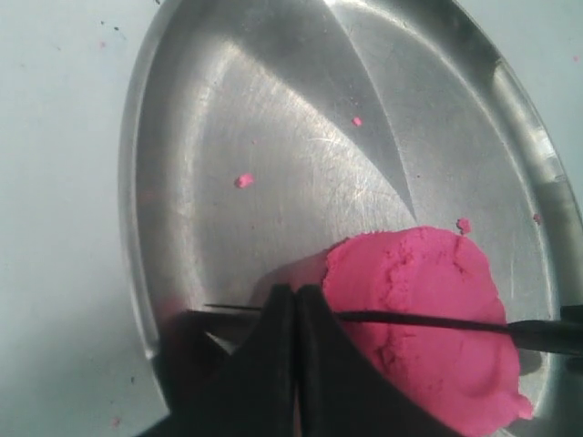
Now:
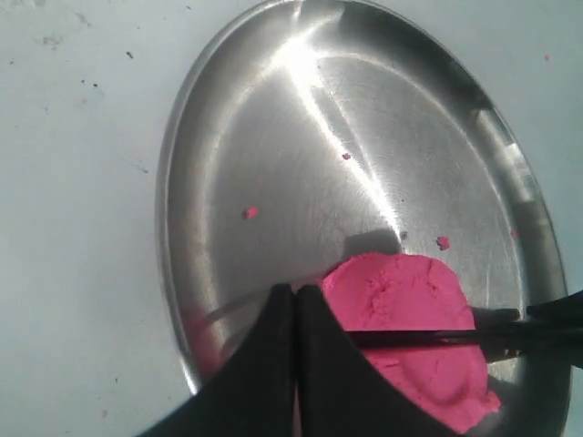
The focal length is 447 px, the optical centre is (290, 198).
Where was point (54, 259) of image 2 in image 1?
[50, 214]
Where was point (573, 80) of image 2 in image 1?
out of view
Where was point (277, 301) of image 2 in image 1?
on the gripper
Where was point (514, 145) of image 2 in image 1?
[542, 134]
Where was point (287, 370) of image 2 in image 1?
on the gripper
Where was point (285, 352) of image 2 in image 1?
on the gripper
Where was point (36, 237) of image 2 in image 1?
[31, 187]
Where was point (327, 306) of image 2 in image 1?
on the gripper
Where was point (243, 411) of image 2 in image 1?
on the gripper
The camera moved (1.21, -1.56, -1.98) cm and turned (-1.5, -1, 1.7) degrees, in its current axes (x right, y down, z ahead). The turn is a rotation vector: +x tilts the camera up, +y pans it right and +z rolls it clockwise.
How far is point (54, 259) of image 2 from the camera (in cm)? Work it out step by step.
In image 1: (50, 214)
Lens distortion: small
Without the rotation = (50, 214) rotated by (1.5, 1, -1.7) degrees = (61, 209)
Parallax in y = 209 - 259 = -50 px
Pixels from centre = 209 - 198 = 11 px
Depth = (focal length * move down - pixels from centre * move ahead) / parallax = (447 * (-1.56) - 11 * (-1.98)) / (-50) = (-697.32 - (-21.78)) / (-50) = -675.54 / (-50) = 13.5 cm
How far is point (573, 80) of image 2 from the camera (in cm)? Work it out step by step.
In image 1: out of view, so can't triangulate
Depth by eye ~ 41.1 cm
